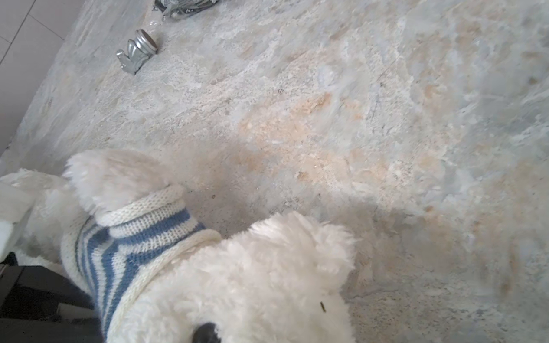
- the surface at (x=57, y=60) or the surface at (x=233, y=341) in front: surface at (x=233, y=341)
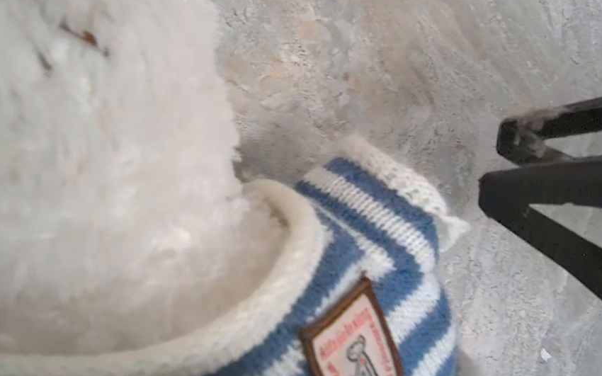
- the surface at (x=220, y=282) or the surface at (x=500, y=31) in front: surface at (x=220, y=282)
